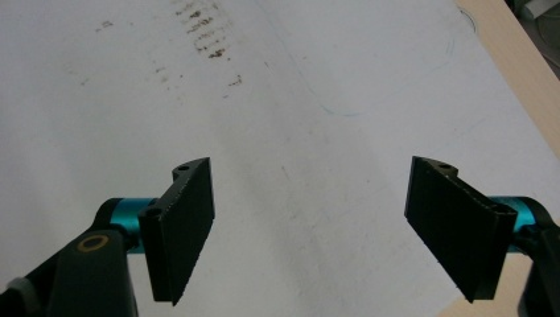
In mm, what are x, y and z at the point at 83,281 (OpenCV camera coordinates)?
(-35, 22, 51)

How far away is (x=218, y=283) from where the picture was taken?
239mm

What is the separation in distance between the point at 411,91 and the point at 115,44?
0.950 ft

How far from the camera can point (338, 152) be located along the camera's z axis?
0.272 metres

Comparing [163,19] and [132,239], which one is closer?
[132,239]

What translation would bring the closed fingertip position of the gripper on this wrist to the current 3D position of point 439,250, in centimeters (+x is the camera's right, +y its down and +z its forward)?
(4.0, 2.2, -2.5)

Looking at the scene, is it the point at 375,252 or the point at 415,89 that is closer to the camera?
the point at 375,252

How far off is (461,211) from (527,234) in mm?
14

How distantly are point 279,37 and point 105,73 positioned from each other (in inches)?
6.47

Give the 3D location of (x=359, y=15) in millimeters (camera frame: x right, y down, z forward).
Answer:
(85, -150, 301)

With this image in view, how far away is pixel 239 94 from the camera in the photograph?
268 millimetres

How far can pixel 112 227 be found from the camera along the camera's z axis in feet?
0.238

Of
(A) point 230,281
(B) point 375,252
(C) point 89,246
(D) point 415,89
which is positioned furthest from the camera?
(D) point 415,89

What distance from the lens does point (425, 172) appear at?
0.093m

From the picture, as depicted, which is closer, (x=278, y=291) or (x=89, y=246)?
(x=89, y=246)

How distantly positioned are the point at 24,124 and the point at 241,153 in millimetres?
182

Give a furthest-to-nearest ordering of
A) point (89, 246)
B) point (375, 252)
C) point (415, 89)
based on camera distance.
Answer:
point (415, 89) > point (375, 252) > point (89, 246)

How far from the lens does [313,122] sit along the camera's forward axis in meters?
0.274

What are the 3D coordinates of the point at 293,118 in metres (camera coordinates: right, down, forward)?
(0.013, -0.038, 0.272)

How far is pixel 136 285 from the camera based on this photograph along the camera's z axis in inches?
9.03

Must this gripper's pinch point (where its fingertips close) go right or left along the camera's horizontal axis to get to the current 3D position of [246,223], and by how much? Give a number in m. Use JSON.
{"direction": "left", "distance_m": 0.038}

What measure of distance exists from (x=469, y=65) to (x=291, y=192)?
0.789 ft

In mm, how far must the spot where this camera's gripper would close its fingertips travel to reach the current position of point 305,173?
153

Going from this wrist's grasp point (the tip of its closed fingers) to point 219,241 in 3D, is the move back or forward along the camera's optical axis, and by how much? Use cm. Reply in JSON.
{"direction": "forward", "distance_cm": 13.2}

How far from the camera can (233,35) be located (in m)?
0.278

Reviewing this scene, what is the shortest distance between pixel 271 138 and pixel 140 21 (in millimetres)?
164

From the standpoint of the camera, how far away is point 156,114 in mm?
255
